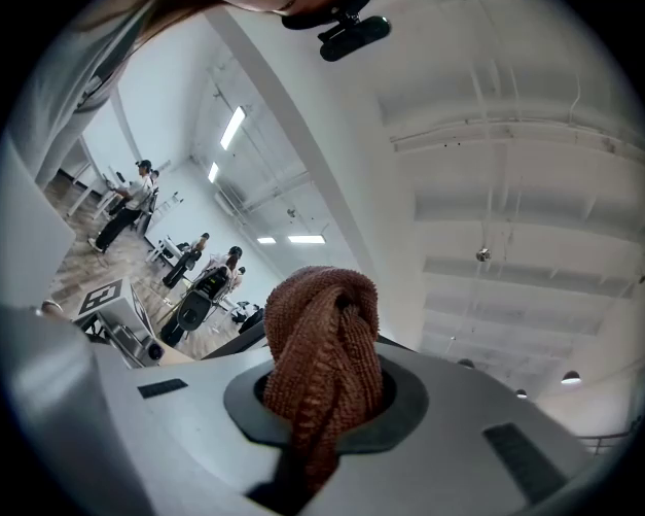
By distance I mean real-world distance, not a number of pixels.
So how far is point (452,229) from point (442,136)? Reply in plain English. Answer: The segment joining point (452,229) and point (442,136) has a length of 1.51 m.
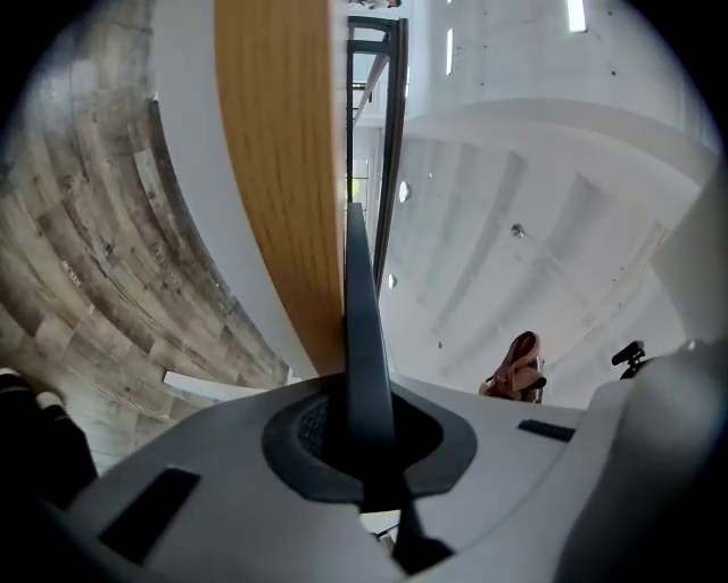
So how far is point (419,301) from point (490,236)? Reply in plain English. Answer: The segment joining point (419,301) and point (490,236) has a length of 3.77 m.
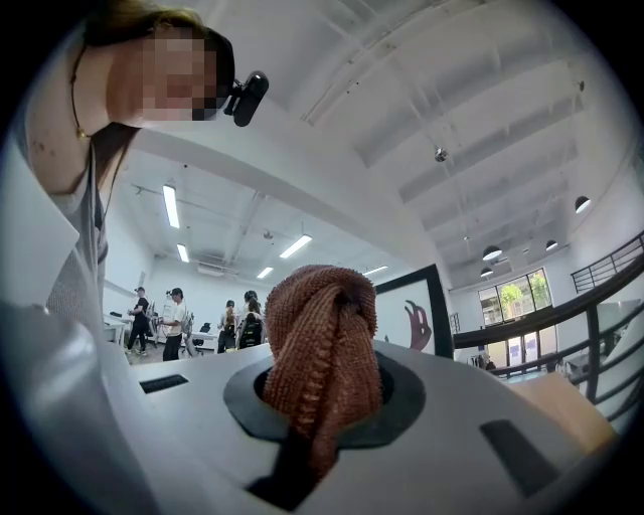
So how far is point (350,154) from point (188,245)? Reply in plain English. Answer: The segment joining point (350,154) and point (188,245) has a length of 5.89 m.
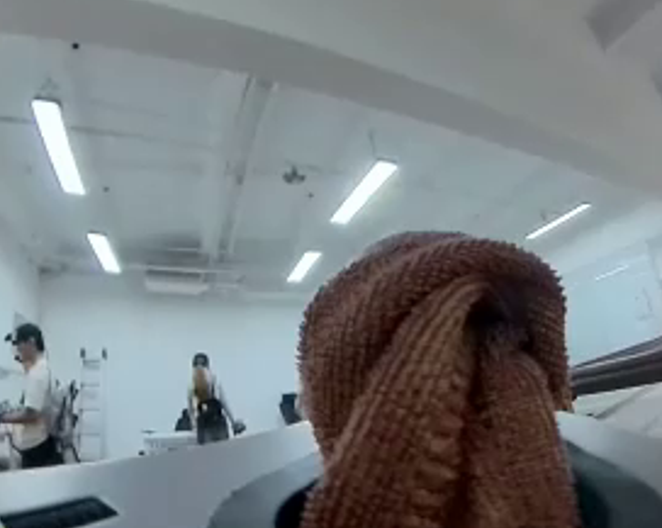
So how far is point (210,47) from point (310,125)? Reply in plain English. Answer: The segment joining point (210,47) and point (310,125) has a length of 2.64 m.
